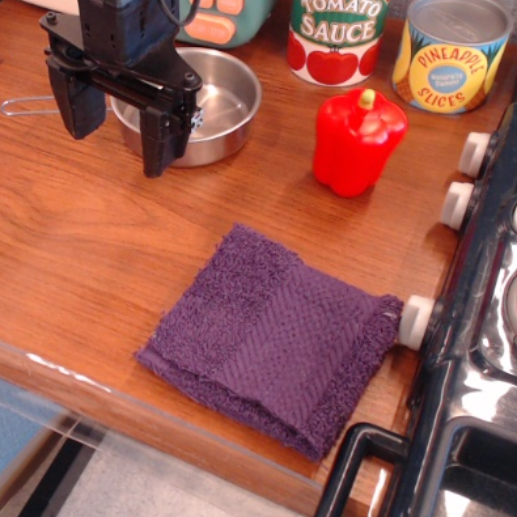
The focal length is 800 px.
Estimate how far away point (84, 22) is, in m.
0.383
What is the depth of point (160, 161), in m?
0.411
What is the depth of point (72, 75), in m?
0.418
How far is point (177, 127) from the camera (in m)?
0.400
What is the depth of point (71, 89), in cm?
42.5
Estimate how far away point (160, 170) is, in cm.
41.8
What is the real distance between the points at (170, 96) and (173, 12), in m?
0.045
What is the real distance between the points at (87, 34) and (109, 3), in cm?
2.9
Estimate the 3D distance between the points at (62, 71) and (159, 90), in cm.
5.8
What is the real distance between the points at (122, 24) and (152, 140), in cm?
6.2
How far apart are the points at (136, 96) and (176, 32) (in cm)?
3.8
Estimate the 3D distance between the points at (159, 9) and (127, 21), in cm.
2.4
